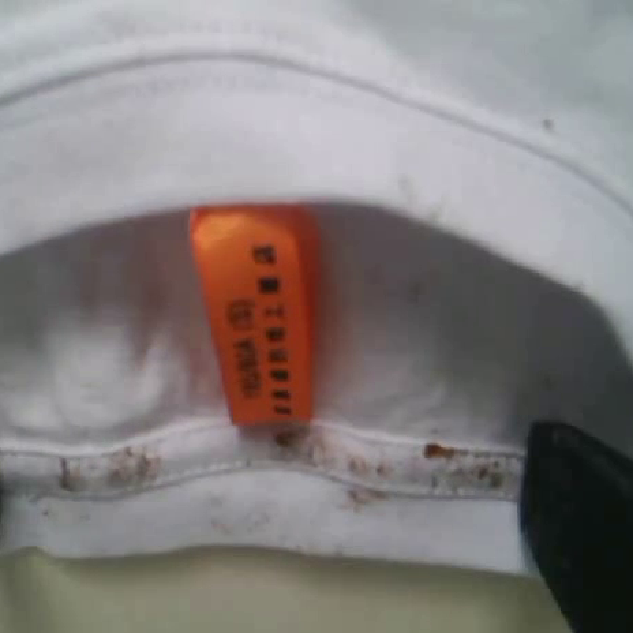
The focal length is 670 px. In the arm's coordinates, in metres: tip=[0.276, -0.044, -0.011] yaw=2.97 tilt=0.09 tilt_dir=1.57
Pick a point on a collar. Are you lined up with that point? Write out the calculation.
Collar: pixel (255, 478)
Going straight down, the gripper lands at: (261, 476)
Offset right in the image ≈ -0.001 m
Offset up in the image ≈ 0.003 m
Image right, in the arm's axes = (cos(yaw), sin(yaw)) = (cos(2.97), sin(2.97)) = (-0.985, 0.171)
Image up, in the arm's axes = (-sin(yaw), cos(yaw)) = (-0.171, -0.985)
Move = offset right × image right + offset up × image up = -0.001 × (-0.985, 0.171) + 0.003 × (-0.171, -0.985) = (0.000, -0.003) m
Goal = tip + move = (0.276, -0.044) + (0.000, -0.003) = (0.276, -0.047) m
Distance to move = √(0.000² + (-0.003)²) = 0.003 m
Lined up (within 0.02 m)? 0.003 < 0.02, so yes
